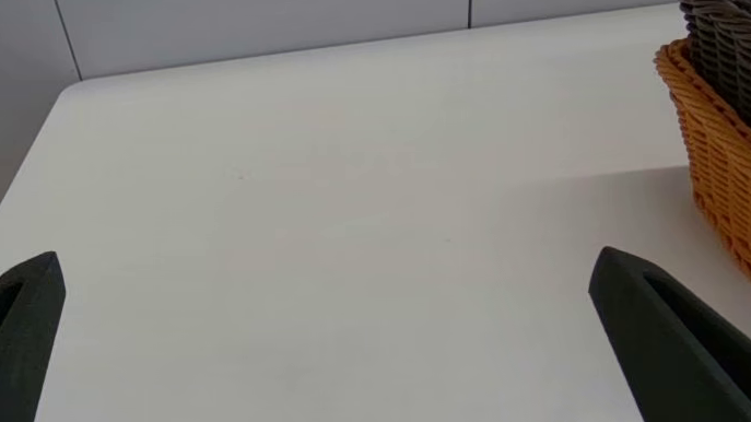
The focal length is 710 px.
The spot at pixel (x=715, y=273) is 0 cm above the work surface.
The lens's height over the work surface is 28 cm.
